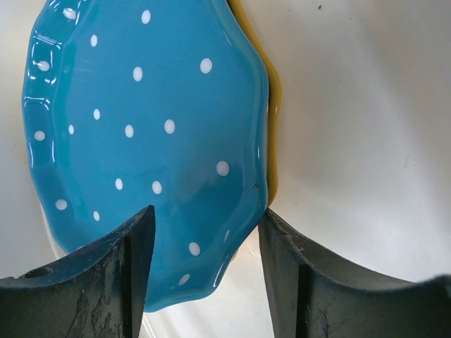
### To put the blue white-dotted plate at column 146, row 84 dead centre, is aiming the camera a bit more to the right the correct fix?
no

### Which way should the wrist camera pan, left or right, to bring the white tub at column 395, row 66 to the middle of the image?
right

